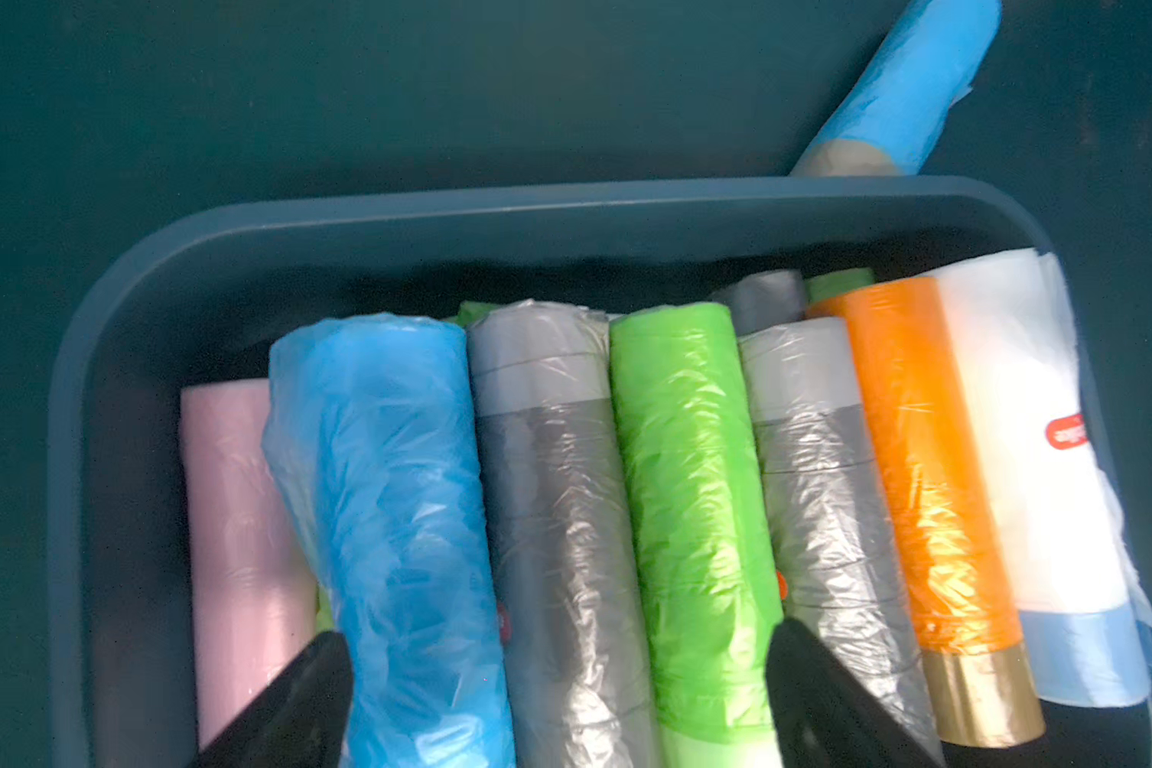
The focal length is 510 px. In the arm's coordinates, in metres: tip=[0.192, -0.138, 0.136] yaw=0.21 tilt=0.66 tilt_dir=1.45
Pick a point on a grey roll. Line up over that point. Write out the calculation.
Grey roll: at (549, 485)
Where the gripper would land: (508, 564)
Offset right in the image ≈ 0.011 m
Offset up in the image ≈ 0.020 m
Image right, in the arm's axes = (cos(yaw), sin(yaw)) = (cos(0.21), sin(0.21)) = (0.978, 0.208)
Image up, in the arm's axes = (-sin(yaw), cos(yaw)) = (-0.208, 0.978)
Move = offset right × image right + offset up × image up = 0.011 × (0.978, 0.208) + 0.020 × (-0.208, 0.978) = (0.007, 0.022) m
New position = tip + move = (0.192, -0.138) + (0.007, 0.022) = (0.199, -0.116) m
Length of the move = √(0.007² + 0.022²) = 0.023 m
Lined up already (within 0.02 m)? 0.023 ≥ 0.02, so no
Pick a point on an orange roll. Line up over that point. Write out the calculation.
Orange roll: at (916, 470)
Where the gripper would land: (508, 564)
Offset right in the image ≈ 0.139 m
Offset up in the image ≈ 0.020 m
Image right, in the arm's axes = (cos(yaw), sin(yaw)) = (cos(0.21), sin(0.21)) = (0.978, 0.208)
Image up, in the arm's axes = (-sin(yaw), cos(yaw)) = (-0.208, 0.978)
Move = offset right × image right + offset up × image up = 0.139 × (0.978, 0.208) + 0.020 × (-0.208, 0.978) = (0.132, 0.048) m
New position = tip + move = (0.192, -0.138) + (0.132, 0.048) = (0.324, -0.090) m
Length of the move = √(0.132² + 0.048²) = 0.140 m
Lined up already (within 0.02 m)? 0.140 ≥ 0.02, so no
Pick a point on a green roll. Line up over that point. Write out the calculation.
Green roll: at (685, 485)
Where the gripper would land: (508, 564)
Offset right in the image ≈ 0.051 m
Offset up in the image ≈ 0.019 m
Image right, in the arm's axes = (cos(yaw), sin(yaw)) = (cos(0.21), sin(0.21)) = (0.978, 0.208)
Image up, in the arm's axes = (-sin(yaw), cos(yaw)) = (-0.208, 0.978)
Move = offset right × image right + offset up × image up = 0.051 × (0.978, 0.208) + 0.019 × (-0.208, 0.978) = (0.046, 0.029) m
New position = tip + move = (0.192, -0.138) + (0.046, 0.029) = (0.238, -0.109) m
Length of the move = √(0.046² + 0.029²) = 0.054 m
Lined up already (within 0.02 m)? 0.054 ≥ 0.02, so no
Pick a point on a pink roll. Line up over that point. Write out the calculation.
Pink roll: at (232, 527)
Where the gripper would land: (508, 564)
Offset right in the image ≈ -0.082 m
Offset up in the image ≈ 0.006 m
Image right, in the arm's axes = (cos(yaw), sin(yaw)) = (cos(0.21), sin(0.21)) = (0.978, 0.208)
Image up, in the arm's axes = (-sin(yaw), cos(yaw)) = (-0.208, 0.978)
Move = offset right × image right + offset up × image up = -0.082 × (0.978, 0.208) + 0.006 × (-0.208, 0.978) = (-0.081, -0.011) m
New position = tip + move = (0.192, -0.138) + (-0.081, -0.011) = (0.111, -0.149) m
Length of the move = √((-0.081)² + (-0.011)²) = 0.082 m
Lined up already (within 0.02 m)? 0.082 ≥ 0.02, so no
